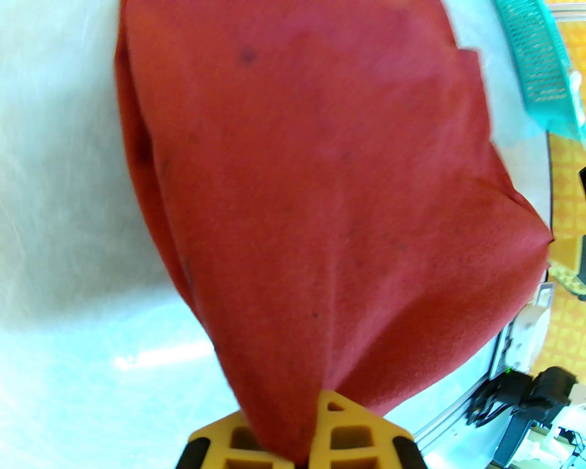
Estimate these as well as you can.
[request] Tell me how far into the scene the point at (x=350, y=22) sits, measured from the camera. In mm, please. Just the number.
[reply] 160
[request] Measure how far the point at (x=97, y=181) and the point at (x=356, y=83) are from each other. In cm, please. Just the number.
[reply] 15.5
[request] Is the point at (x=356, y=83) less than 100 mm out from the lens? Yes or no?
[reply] No
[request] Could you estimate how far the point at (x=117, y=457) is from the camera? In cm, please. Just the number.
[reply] 12.4
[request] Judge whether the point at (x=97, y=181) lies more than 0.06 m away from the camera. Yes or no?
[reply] Yes
